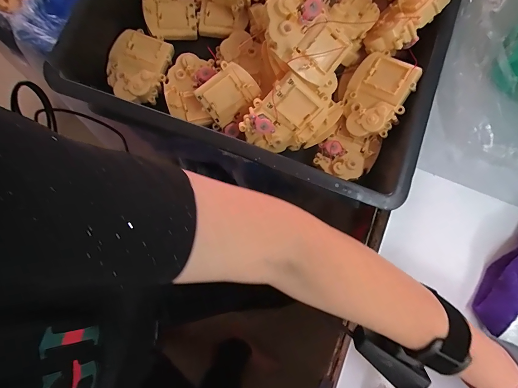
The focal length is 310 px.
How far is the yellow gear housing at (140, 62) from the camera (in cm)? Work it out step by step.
Opposite edges: (149, 35), (123, 99)
Physical span ≈ 8.8 cm
Span in the image = √((149 - 123)² + (99 - 35)²) = 69 px
Distance from the camera = focal length × physical span / span in the image = 310 × 8.8 / 69 = 39.5 cm
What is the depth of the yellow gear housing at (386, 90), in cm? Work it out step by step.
Opposite edges: (394, 58), (356, 137)
Physical span ≈ 10.6 cm
Span in the image = √((394 - 356)² + (137 - 58)²) = 88 px
Distance from the camera = focal length × physical span / span in the image = 310 × 10.6 / 88 = 37.3 cm
